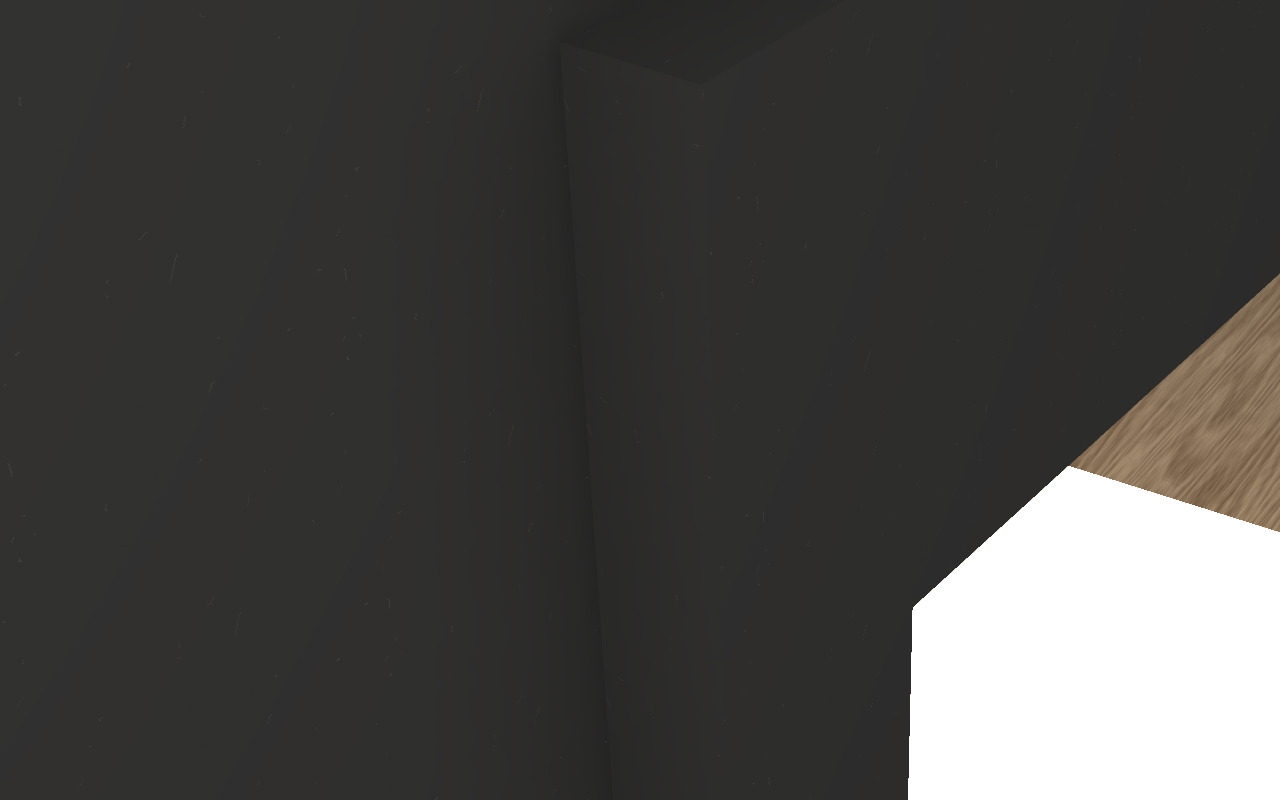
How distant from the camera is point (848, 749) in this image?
41.0cm

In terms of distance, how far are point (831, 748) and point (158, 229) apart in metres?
0.176

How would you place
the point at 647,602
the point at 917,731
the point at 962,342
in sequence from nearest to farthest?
1. the point at 647,602
2. the point at 962,342
3. the point at 917,731

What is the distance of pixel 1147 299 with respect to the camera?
20.39 inches

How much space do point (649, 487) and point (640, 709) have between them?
0.047 metres

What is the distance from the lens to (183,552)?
298mm

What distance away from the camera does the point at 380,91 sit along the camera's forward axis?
0.300 metres

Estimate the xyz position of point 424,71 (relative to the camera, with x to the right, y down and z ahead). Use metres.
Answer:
(-0.028, -0.043, 0.305)

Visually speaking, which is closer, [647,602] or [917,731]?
[647,602]

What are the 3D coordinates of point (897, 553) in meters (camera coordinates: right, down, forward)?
(0.044, 0.027, 0.400)

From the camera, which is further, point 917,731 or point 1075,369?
point 917,731

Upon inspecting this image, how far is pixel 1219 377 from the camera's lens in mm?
2215

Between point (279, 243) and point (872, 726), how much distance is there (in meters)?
0.168

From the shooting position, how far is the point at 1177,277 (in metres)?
0.527

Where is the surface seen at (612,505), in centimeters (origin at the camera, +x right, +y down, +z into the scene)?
(-0.4, 1.7, 36.3)

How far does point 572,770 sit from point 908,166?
0.116 metres

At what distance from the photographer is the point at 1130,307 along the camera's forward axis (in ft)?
1.680

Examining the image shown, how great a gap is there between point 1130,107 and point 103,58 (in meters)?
0.272

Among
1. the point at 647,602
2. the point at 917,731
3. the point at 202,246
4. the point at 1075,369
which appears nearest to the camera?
the point at 202,246

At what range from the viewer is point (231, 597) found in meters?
0.308

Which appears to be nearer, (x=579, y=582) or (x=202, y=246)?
(x=202, y=246)

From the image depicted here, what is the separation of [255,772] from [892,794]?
0.486ft

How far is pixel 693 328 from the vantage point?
33.2cm
